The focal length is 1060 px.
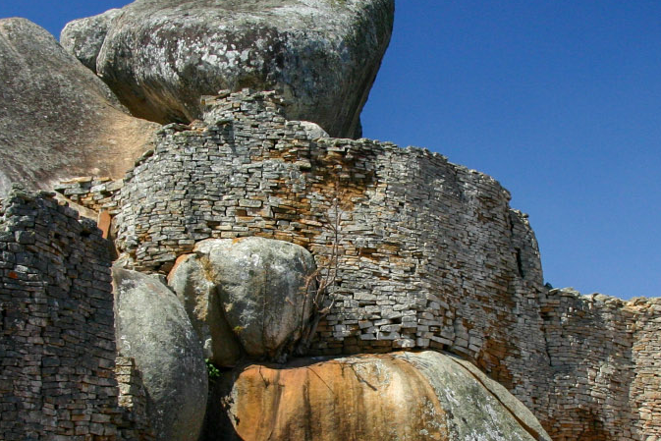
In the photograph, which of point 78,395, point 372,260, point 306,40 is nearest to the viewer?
point 78,395

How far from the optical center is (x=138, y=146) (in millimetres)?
21035

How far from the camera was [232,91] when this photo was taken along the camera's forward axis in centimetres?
1958

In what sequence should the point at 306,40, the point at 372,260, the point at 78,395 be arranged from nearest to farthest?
the point at 78,395, the point at 372,260, the point at 306,40

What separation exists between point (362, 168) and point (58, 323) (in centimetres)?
711

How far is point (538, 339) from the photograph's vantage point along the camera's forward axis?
60.2ft

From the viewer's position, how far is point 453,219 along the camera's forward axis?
57.5 feet

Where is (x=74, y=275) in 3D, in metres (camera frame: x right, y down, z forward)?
(-2.78, 0.60, 11.50)

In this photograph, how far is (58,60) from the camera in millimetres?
23539

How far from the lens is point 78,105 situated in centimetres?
2208

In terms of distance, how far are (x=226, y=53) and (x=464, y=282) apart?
719 cm

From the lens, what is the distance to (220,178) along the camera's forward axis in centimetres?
1637

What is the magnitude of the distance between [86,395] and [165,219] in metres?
5.19

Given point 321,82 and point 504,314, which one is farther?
point 321,82

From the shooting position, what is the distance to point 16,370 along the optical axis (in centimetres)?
1055

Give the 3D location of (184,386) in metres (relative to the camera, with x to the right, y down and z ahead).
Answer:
(-1.74, 1.97, 12.52)

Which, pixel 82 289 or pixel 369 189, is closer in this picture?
pixel 82 289

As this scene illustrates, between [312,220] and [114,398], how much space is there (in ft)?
18.6

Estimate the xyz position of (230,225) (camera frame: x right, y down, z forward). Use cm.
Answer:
(-152, 8, 1609)

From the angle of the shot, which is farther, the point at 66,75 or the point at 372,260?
the point at 66,75

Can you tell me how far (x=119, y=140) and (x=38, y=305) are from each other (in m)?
10.7

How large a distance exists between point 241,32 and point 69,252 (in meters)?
10.7

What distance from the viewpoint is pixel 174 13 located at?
73.1ft
